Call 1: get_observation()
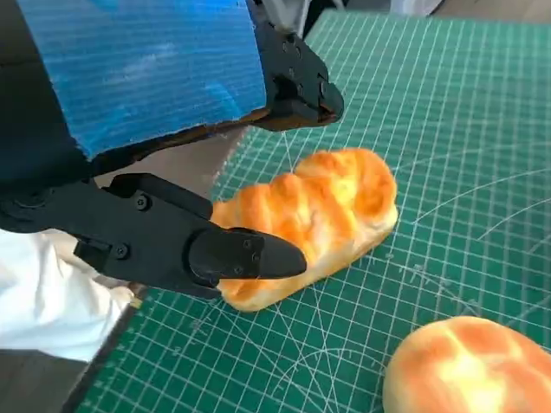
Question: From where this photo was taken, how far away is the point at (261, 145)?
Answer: approx. 0.257 metres

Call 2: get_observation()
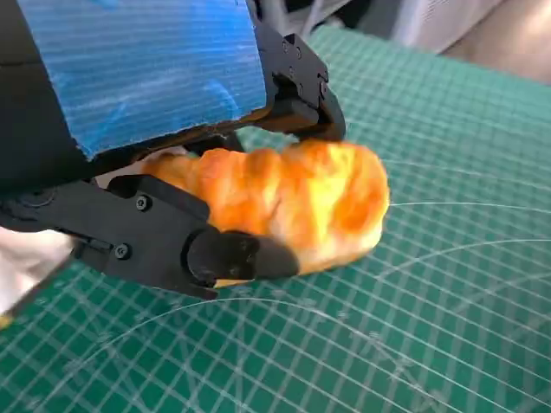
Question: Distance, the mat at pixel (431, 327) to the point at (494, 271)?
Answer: approx. 0.047 metres

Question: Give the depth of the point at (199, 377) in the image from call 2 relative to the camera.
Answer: approx. 0.130 metres

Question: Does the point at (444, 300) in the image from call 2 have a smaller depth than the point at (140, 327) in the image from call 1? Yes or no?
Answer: yes

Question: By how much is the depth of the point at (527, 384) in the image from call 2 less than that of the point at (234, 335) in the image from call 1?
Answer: 0.045 metres

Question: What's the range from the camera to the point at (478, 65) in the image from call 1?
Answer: approx. 0.279 metres

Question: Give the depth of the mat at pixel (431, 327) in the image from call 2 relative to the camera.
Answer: approx. 0.145 metres

